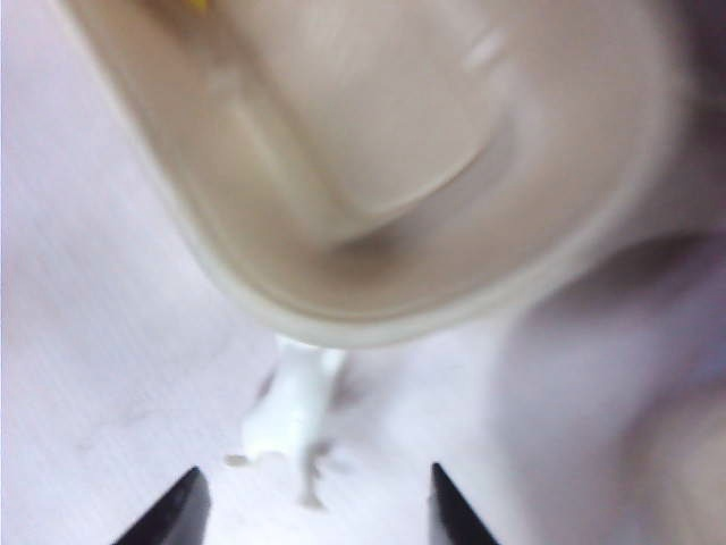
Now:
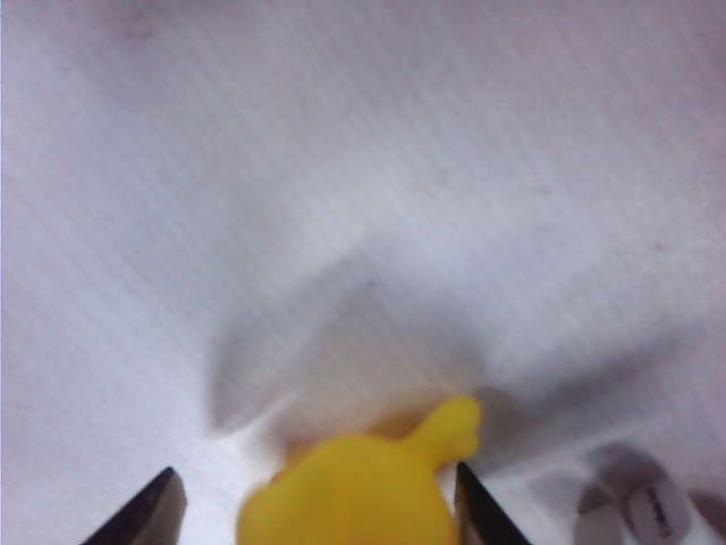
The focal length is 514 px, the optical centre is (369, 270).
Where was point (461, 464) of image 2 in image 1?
on the gripper
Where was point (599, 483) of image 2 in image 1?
out of view
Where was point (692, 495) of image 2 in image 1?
out of view
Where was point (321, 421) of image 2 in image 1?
out of view
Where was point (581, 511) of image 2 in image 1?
out of view
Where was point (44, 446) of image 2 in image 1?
out of view
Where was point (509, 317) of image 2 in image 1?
out of view
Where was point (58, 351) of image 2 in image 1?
out of view
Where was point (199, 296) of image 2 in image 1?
out of view
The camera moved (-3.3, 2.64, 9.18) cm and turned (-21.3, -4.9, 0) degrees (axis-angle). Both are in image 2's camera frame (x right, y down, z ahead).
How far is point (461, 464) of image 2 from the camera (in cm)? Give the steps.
Same point in image 1: it moves with the camera, so can't triangulate
Estimated depth ≈ 9.5 cm
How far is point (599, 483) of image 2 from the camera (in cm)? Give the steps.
Same point in image 1: out of view, so can't triangulate
Estimated depth ≈ 9.9 cm
